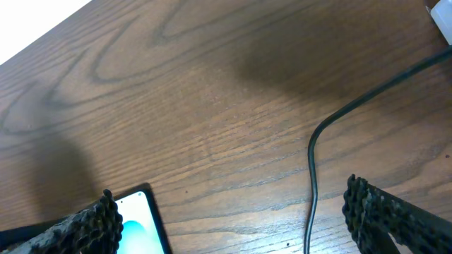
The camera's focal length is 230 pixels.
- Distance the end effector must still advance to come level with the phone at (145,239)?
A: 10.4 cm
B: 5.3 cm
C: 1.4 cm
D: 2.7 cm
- A: 10.4 cm
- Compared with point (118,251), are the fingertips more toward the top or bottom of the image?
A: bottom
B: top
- B: top
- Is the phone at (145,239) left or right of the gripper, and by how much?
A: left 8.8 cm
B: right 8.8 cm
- A: left 8.8 cm
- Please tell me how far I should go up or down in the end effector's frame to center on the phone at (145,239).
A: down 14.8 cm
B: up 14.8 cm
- A: down 14.8 cm
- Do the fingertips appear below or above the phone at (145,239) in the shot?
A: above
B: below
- A: above
